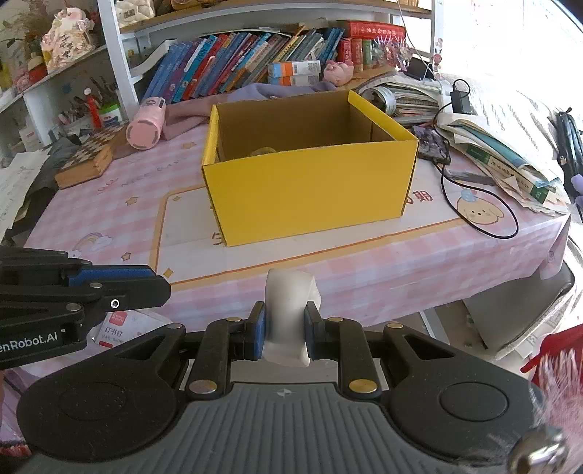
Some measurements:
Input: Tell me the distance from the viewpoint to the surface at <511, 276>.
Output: 41.7 centimetres.
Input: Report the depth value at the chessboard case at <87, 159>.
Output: 50.1 centimetres.
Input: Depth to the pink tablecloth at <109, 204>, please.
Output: 43.8 centimetres.
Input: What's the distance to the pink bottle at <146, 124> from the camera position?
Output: 53.3 centimetres.
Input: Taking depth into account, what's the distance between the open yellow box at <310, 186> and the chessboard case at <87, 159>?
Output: 55.1 centimetres.
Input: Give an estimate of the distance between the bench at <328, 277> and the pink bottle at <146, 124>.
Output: 53.6 centimetres.
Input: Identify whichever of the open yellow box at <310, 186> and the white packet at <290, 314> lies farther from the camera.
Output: The open yellow box.
